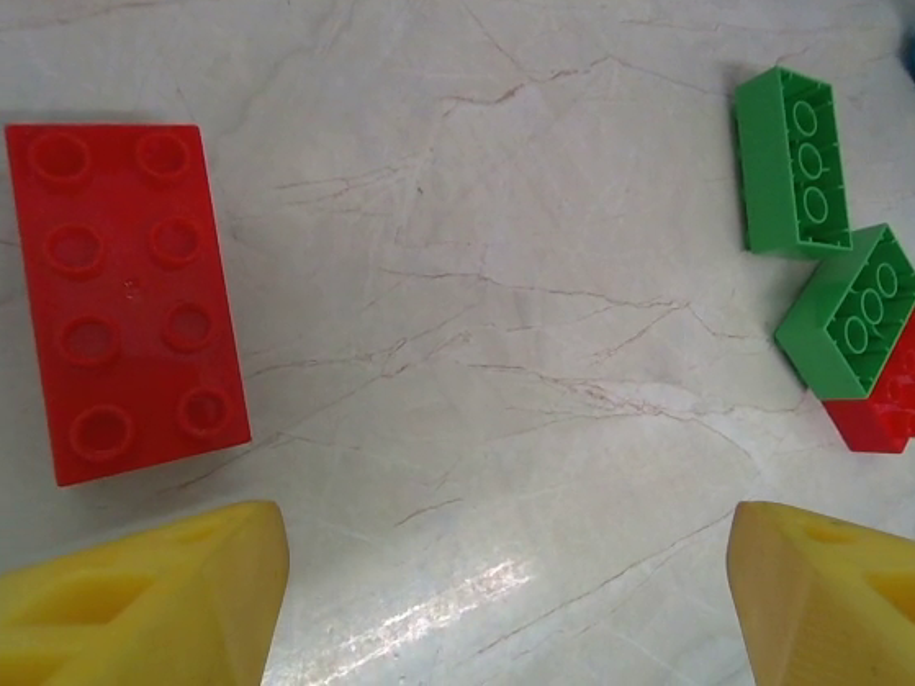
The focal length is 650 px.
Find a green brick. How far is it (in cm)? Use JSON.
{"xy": [837, 334], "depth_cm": 22.1}
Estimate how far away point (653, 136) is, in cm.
21.8
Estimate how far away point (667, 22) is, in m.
0.231
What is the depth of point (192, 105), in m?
0.144
